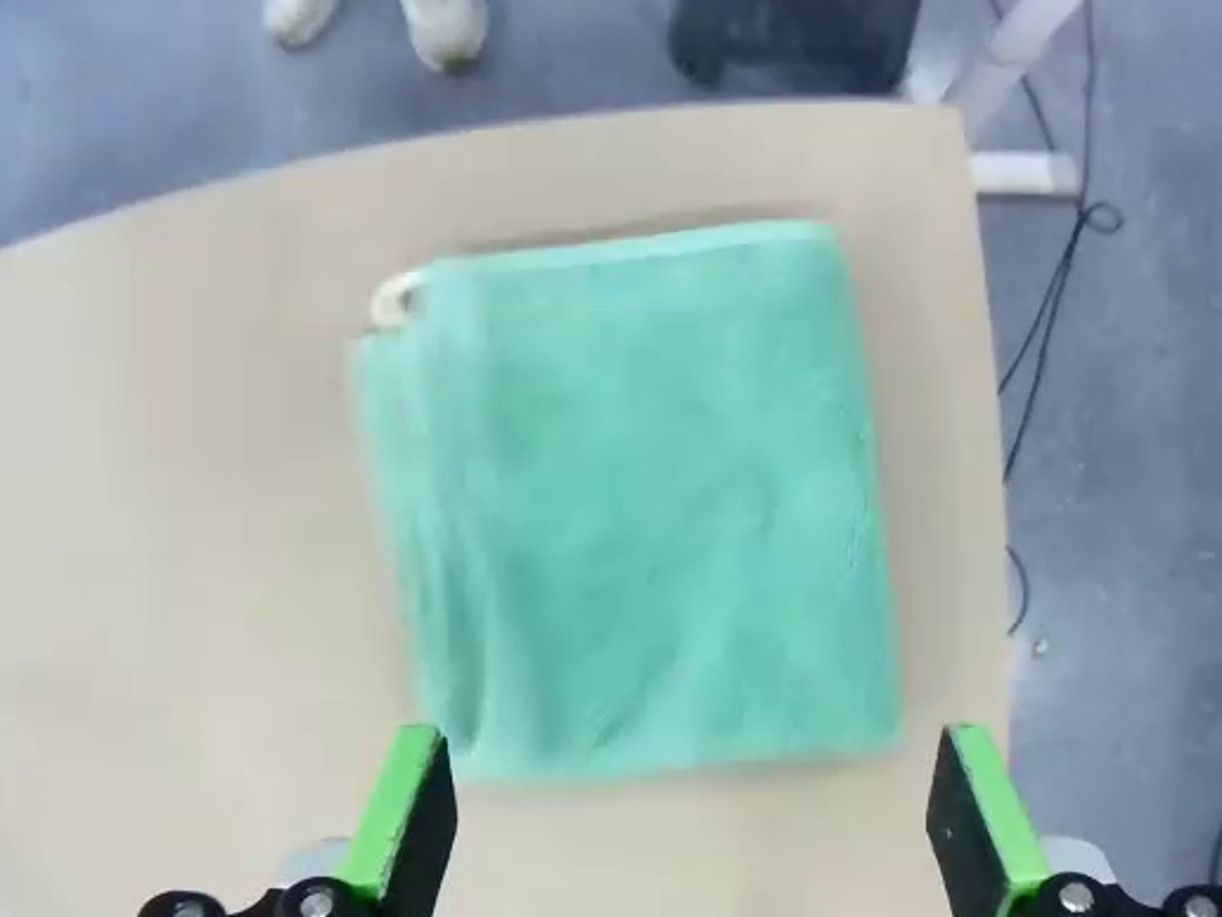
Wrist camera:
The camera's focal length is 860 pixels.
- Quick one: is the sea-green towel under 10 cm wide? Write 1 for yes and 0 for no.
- 0
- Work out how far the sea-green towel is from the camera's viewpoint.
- 27.8 cm
